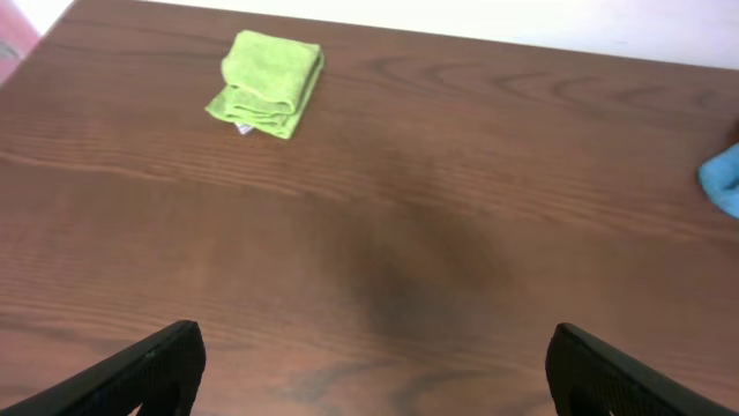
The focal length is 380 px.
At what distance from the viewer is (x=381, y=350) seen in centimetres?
38.3

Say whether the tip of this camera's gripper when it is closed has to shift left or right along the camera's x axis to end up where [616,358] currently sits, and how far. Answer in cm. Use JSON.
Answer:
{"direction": "right", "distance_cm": 4.8}

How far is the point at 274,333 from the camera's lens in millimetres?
385

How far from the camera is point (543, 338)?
39.9 centimetres

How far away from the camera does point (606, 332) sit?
0.405 m

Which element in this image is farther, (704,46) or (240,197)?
(704,46)

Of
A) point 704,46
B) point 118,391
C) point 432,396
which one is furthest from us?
point 704,46

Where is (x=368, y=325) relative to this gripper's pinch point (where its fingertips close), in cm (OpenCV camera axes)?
(-0.3, 8.9, 30.0)

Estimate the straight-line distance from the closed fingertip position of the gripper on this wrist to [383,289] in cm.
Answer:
32.5

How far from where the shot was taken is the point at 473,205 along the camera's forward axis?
0.474 meters

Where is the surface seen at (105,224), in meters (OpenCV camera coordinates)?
(-0.312, 0.018, 0.434)

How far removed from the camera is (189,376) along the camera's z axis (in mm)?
90

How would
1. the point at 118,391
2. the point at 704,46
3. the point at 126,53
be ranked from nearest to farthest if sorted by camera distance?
1. the point at 118,391
2. the point at 126,53
3. the point at 704,46

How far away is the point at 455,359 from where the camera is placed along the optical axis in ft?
1.255

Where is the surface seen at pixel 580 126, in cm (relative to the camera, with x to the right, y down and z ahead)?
(30.9, -12.2, 55.3)

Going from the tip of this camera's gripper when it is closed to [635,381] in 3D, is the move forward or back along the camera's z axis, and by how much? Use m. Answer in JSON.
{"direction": "back", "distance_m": 0.030}

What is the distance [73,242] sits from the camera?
1.382 feet

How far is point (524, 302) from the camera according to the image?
41.7 centimetres

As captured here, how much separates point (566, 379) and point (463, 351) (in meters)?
0.323

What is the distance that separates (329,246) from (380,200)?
8.8 cm

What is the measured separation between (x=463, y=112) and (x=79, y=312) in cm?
53.2

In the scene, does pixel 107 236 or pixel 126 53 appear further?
pixel 126 53

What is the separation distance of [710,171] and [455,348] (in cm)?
43.6

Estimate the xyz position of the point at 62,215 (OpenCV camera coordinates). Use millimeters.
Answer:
(-364, 8, 436)

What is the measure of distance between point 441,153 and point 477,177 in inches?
2.31

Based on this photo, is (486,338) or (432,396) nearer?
(432,396)

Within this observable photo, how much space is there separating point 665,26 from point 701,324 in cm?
48.5
